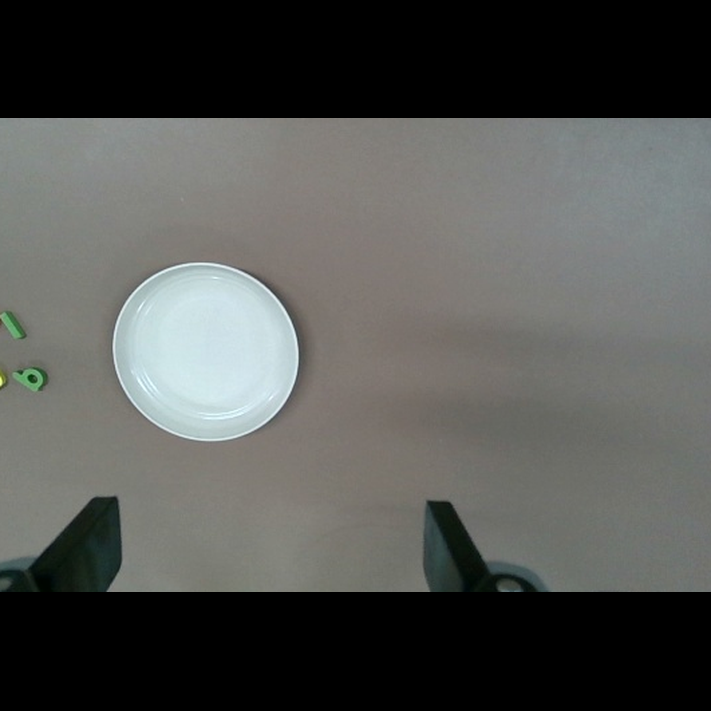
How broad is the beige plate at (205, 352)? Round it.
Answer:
20 cm
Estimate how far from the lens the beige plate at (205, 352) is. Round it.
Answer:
58 cm
